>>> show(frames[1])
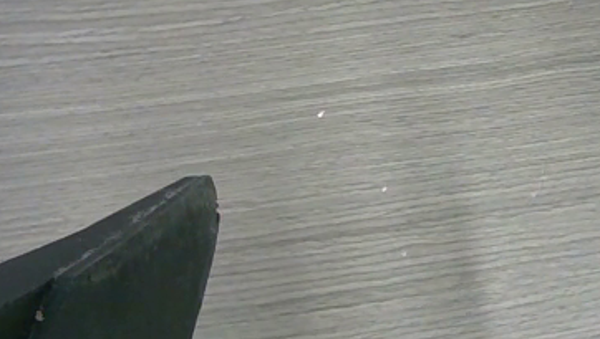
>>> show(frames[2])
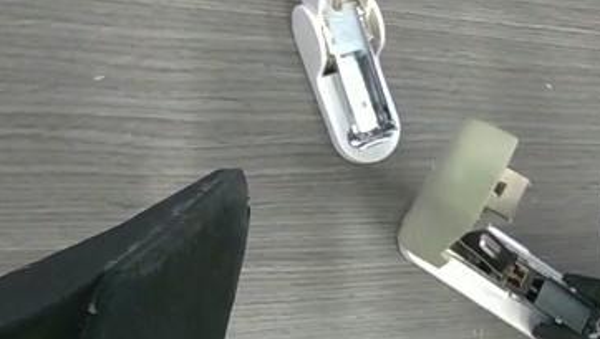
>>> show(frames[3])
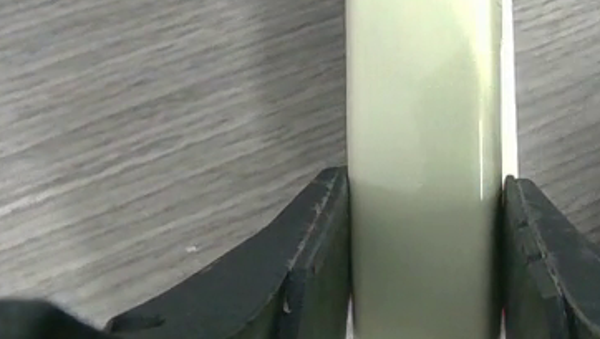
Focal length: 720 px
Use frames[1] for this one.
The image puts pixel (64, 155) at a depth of 345 millimetres.
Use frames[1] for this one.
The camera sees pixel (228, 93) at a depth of 341 millimetres.
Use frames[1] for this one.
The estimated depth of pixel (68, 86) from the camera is 351 millimetres.
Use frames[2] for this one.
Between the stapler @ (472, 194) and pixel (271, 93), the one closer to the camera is the stapler @ (472, 194).
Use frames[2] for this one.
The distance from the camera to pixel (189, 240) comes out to 121 millimetres.
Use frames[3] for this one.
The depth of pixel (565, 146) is 182 millimetres.
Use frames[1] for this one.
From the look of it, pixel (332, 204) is 326 millimetres from the camera.
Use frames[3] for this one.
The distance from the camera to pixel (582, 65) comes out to 179 millimetres.
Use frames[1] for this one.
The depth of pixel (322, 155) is 330 millimetres.
